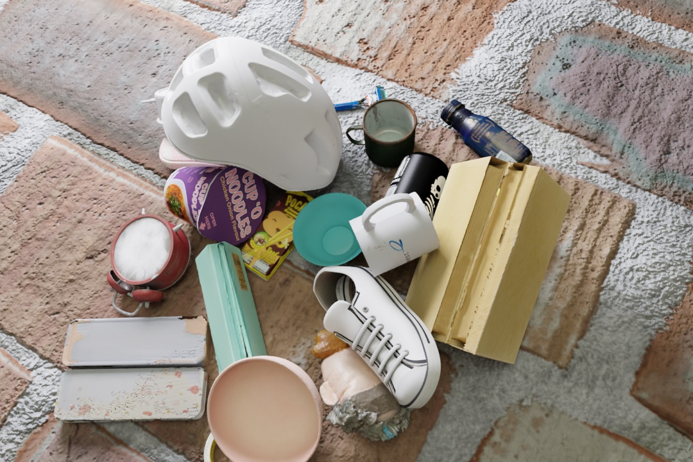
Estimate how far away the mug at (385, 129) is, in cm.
94.7
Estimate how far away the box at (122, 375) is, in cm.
85.1
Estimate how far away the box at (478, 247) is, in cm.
79.1
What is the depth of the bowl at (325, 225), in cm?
89.9
